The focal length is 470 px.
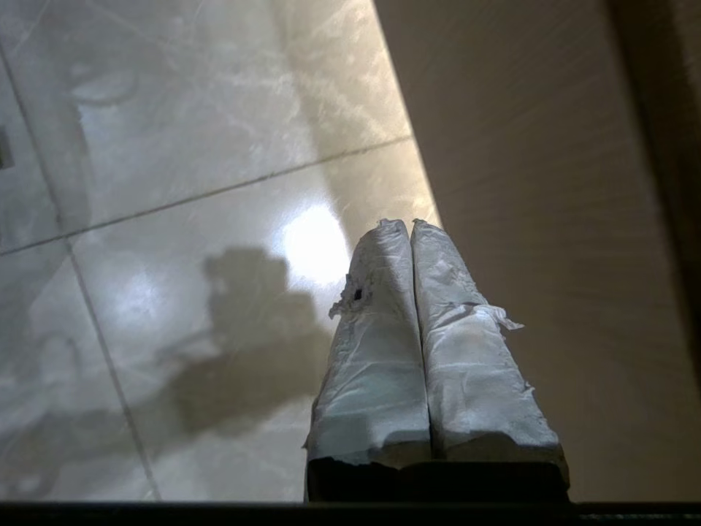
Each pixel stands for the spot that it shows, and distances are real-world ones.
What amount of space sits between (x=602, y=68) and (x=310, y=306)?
0.478 meters

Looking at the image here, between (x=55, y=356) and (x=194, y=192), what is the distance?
0.855ft

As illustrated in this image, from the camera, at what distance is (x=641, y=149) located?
185 mm

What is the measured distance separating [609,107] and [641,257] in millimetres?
68

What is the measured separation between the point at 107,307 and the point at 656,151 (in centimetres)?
59.6

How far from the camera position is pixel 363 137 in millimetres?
625

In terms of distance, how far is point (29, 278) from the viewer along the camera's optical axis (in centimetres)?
57.9

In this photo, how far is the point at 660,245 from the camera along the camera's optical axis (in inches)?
7.55

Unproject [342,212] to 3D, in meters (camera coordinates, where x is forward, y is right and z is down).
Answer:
(0.624, -0.011, -0.067)

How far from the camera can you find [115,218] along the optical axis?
590mm

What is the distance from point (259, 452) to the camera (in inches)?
24.26

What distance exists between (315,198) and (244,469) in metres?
0.363

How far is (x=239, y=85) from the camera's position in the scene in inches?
23.79

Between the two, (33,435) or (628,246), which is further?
(33,435)

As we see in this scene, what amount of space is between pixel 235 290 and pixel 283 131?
21.3cm

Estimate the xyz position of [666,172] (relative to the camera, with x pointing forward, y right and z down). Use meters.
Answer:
(0.176, 0.122, -0.035)

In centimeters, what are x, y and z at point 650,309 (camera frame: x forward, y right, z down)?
(21.2, 13.9, 2.1)

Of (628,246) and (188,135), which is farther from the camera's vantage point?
(188,135)

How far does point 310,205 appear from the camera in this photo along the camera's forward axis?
0.619 meters

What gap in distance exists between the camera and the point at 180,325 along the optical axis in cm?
60.3
